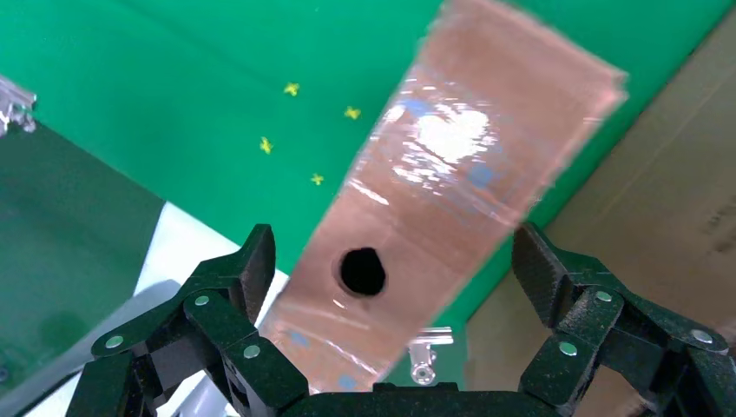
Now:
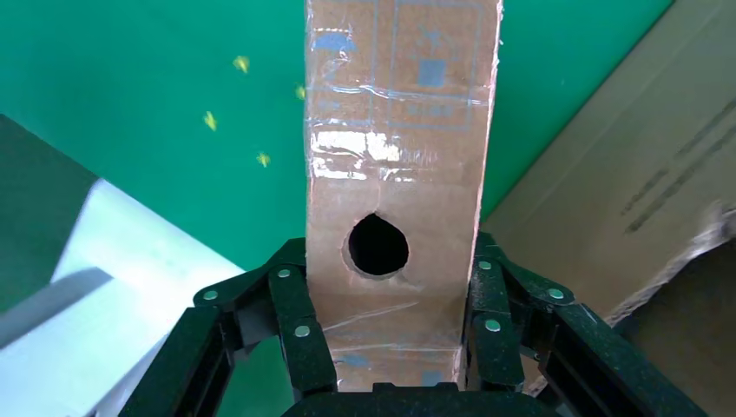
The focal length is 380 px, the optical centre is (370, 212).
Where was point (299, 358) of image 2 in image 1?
on the gripper
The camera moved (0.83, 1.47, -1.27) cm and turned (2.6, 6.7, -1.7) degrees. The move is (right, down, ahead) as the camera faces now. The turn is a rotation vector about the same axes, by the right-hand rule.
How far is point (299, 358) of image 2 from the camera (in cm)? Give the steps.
Match in image 1: it moves with the camera, so can't triangulate
Estimated depth ≈ 8.5 cm
